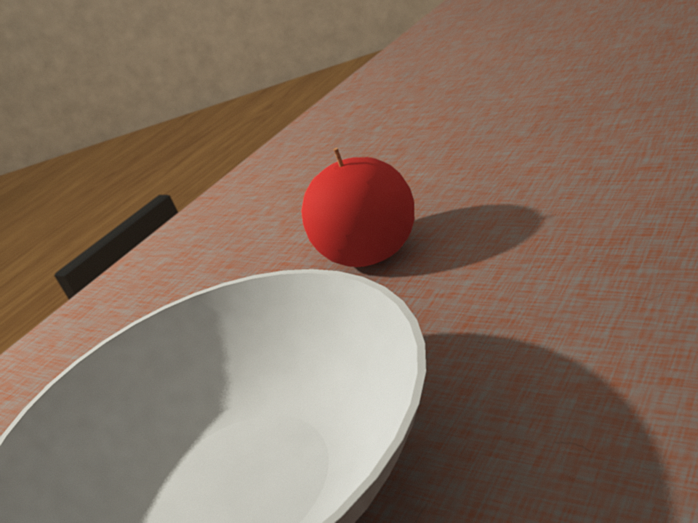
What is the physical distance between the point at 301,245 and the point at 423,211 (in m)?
0.08

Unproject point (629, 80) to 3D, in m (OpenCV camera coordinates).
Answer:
(0.197, -0.127, 0.522)

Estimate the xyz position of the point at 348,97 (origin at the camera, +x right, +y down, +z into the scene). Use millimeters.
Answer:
(0, -154, 700)

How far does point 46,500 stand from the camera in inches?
11.54

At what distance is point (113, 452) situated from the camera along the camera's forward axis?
1.056ft

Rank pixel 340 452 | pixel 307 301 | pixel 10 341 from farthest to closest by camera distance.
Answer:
pixel 10 341 → pixel 307 301 → pixel 340 452

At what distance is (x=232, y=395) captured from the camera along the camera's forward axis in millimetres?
341

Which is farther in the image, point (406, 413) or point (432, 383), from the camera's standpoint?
point (432, 383)

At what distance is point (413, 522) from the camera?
0.846 ft

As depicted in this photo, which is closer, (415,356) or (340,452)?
(415,356)

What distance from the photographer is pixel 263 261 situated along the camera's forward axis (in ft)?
1.53

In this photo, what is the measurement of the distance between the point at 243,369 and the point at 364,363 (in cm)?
6.7

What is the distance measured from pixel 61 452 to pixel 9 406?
12.4 centimetres

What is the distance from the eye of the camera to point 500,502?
0.831 feet

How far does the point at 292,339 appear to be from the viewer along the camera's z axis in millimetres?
340

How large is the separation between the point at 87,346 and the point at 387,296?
0.23 m

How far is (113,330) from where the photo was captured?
0.45 meters

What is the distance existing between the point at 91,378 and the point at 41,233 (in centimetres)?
246.9

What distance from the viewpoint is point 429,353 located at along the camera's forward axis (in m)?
0.34

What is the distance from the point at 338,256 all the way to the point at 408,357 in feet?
0.44

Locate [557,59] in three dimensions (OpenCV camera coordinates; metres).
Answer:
(0.170, -0.165, 0.605)

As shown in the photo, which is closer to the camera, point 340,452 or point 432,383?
point 340,452

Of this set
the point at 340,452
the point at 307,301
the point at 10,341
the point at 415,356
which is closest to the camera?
the point at 415,356
